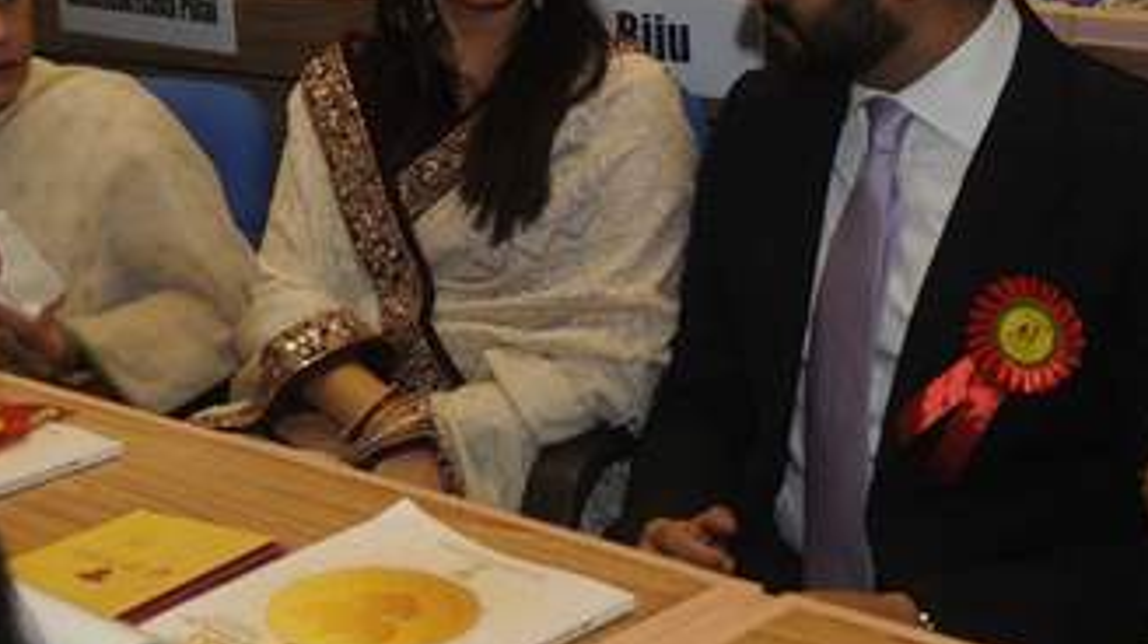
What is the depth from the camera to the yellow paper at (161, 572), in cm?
189.7
